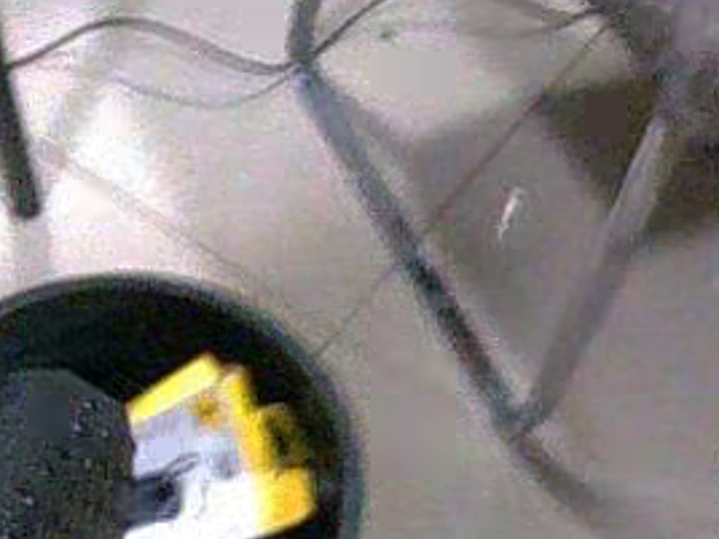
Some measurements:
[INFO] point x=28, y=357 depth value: 24.1 in
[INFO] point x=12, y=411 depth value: 3.5 in
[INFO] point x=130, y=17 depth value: 41.3 in
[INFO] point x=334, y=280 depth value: 35.7 in
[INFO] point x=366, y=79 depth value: 40.9 in
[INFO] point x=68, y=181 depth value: 36.5 in
